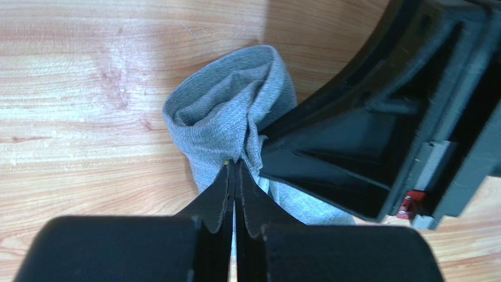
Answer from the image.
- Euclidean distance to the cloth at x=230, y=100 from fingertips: 0.039 meters
